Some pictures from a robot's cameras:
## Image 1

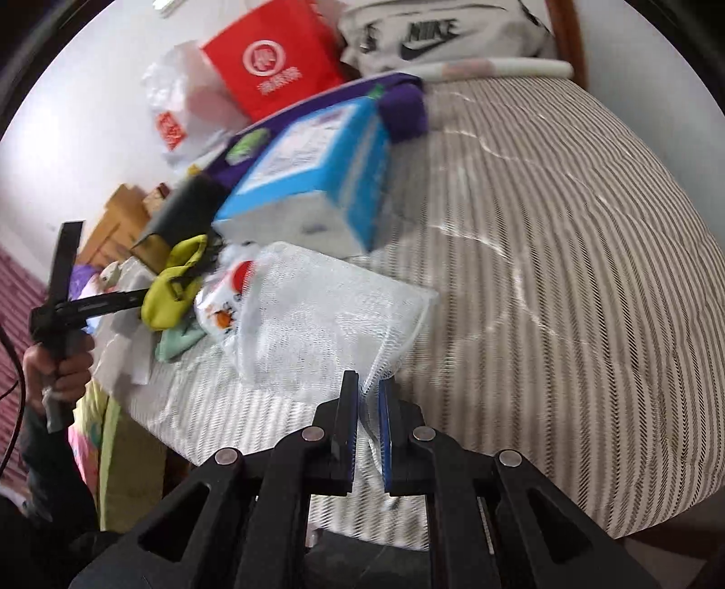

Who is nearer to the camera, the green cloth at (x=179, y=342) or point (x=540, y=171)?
point (x=540, y=171)

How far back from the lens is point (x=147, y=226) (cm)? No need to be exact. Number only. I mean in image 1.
26

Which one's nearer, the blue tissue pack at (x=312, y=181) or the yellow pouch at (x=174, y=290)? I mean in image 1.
blue tissue pack

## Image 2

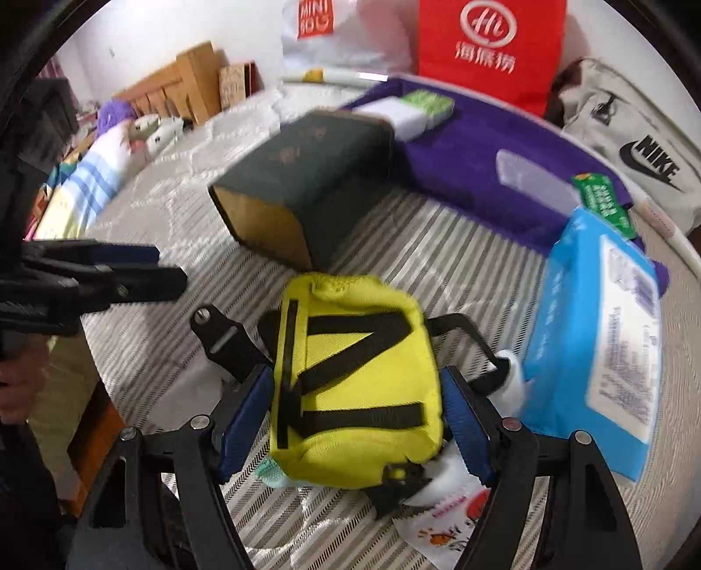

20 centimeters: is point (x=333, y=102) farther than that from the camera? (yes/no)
Yes.

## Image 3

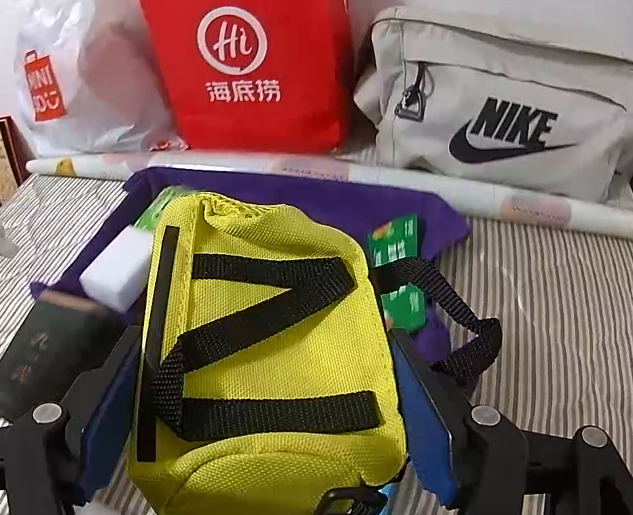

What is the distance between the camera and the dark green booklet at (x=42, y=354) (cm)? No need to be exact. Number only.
25

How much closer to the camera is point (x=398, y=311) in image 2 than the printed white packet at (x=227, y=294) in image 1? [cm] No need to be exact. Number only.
3

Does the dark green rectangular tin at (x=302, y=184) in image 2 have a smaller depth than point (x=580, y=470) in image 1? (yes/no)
No.

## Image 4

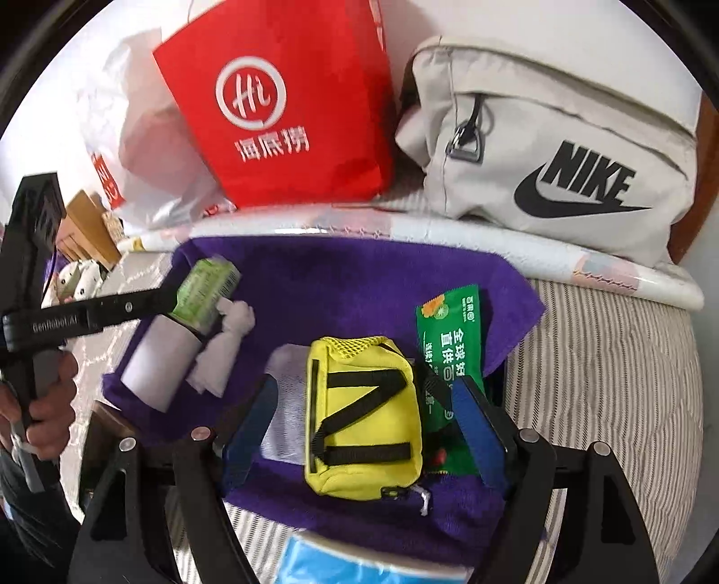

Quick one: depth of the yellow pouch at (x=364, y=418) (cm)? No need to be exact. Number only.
16

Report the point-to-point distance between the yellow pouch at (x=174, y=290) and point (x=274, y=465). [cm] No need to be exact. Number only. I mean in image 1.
17

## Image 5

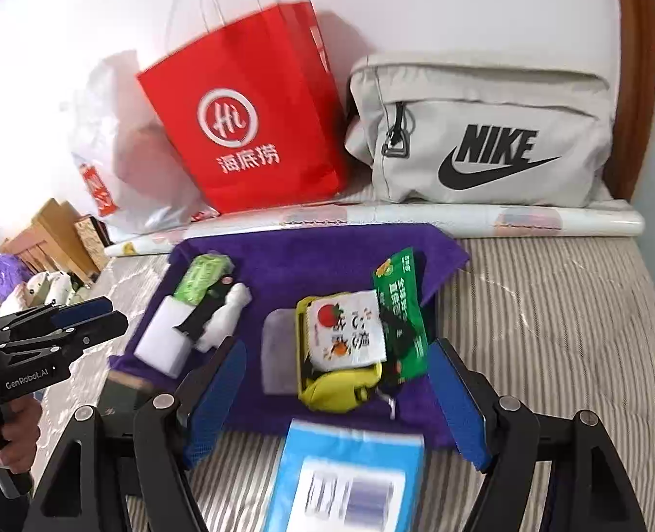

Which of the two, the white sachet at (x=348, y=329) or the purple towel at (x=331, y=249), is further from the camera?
purple towel

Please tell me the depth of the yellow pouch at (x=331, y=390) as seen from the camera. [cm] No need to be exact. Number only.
21

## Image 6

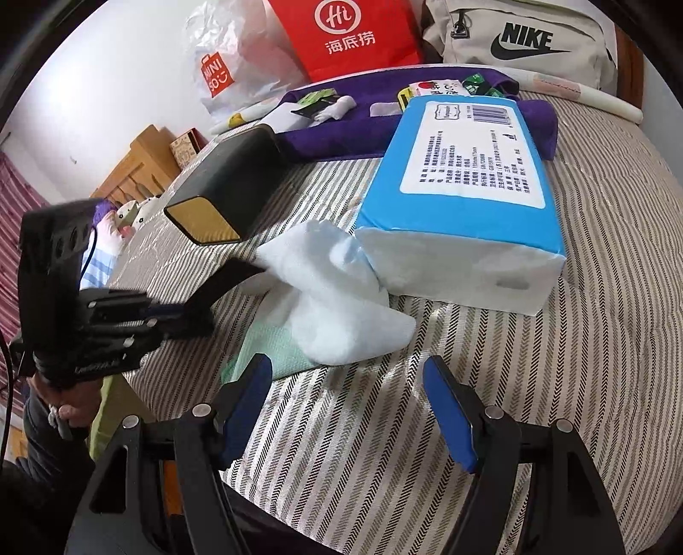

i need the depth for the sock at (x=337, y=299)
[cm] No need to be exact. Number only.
12

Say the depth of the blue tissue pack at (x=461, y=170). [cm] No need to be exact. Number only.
10

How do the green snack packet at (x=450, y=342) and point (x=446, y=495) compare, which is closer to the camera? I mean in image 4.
point (x=446, y=495)

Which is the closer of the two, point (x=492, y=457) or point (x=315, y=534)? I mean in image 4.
point (x=492, y=457)

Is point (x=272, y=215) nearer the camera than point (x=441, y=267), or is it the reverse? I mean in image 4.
point (x=441, y=267)

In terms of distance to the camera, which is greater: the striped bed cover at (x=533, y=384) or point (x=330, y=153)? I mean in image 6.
point (x=330, y=153)

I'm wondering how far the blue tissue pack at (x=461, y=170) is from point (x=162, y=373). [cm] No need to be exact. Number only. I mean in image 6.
26

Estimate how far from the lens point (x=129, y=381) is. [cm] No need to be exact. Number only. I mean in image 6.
20

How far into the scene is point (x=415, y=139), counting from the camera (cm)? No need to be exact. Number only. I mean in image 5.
29

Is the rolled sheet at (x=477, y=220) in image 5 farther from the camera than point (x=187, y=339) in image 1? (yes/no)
Yes.

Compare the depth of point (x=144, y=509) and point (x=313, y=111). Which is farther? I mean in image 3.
point (x=313, y=111)

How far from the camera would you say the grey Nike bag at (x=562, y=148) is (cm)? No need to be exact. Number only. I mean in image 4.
15

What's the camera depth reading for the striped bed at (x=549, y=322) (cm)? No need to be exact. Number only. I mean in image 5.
22

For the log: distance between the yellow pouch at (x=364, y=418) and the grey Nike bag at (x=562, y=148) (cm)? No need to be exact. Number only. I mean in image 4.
25

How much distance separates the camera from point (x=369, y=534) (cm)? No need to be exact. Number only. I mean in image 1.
9

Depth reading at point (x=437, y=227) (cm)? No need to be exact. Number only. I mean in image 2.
20

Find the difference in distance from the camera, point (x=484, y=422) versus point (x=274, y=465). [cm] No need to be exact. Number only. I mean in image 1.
4

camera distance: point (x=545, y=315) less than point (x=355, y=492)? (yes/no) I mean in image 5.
No.

